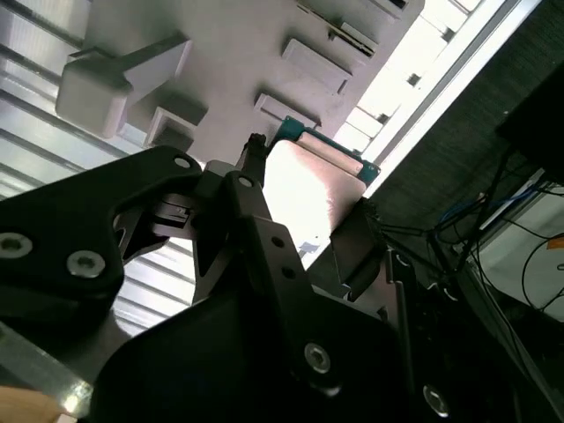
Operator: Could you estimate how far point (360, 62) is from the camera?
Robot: Roughly 10.9 inches.
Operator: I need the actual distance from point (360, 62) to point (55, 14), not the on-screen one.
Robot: About 9.7 inches, straight-line.
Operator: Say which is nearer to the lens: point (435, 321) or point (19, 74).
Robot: Point (435, 321) is the nearer one.
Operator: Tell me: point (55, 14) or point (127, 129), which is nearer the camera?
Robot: Point (55, 14) is closer to the camera.
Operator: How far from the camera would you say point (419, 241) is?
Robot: Somewhere near 51.9 inches.
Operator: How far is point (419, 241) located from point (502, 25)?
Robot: Just about 44.9 inches.
